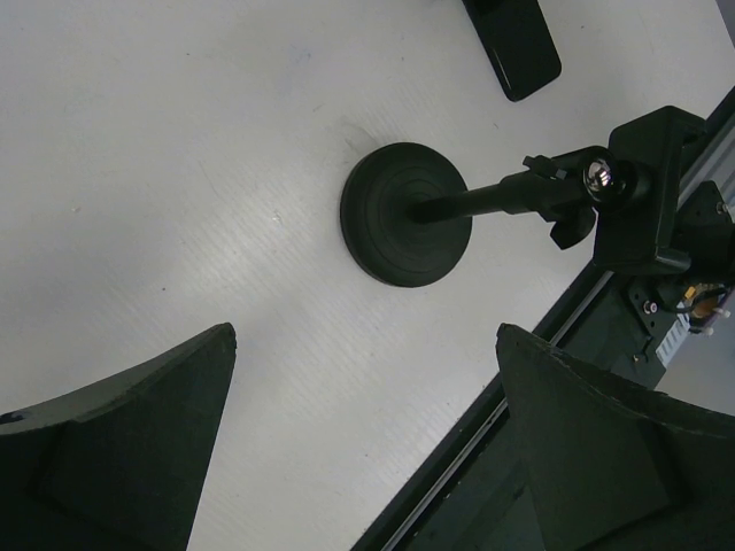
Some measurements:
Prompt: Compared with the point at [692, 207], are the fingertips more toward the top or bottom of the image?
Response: Bottom

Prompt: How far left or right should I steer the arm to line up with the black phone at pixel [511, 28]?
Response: Right by 12.6 cm

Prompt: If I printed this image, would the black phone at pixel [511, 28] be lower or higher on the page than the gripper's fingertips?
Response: Higher

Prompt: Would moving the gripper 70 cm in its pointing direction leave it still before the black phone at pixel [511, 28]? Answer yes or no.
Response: No

